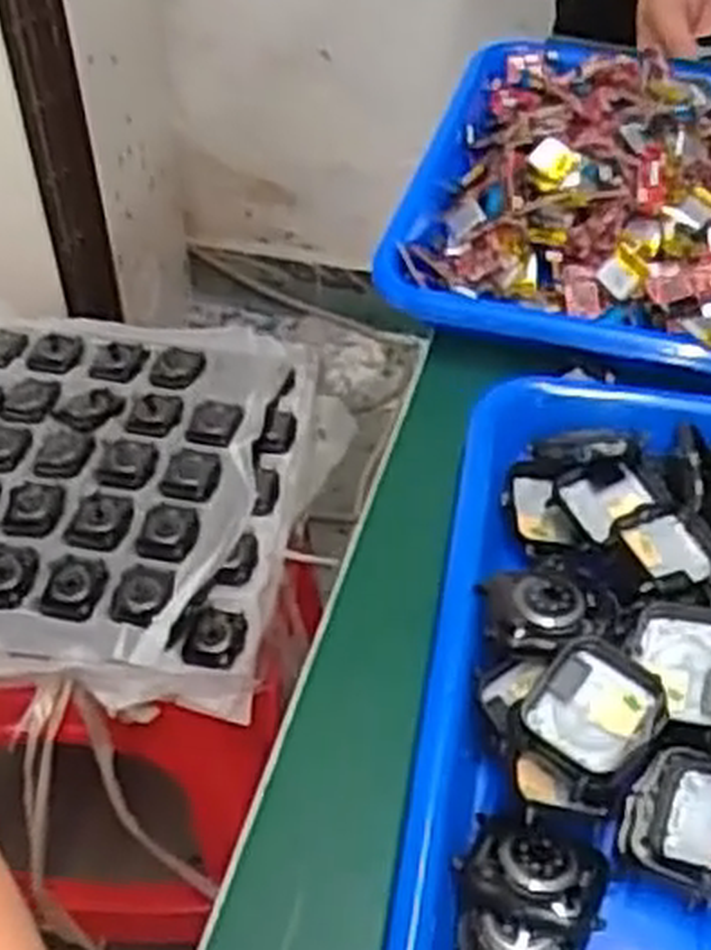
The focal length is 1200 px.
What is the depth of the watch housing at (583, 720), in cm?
39.5
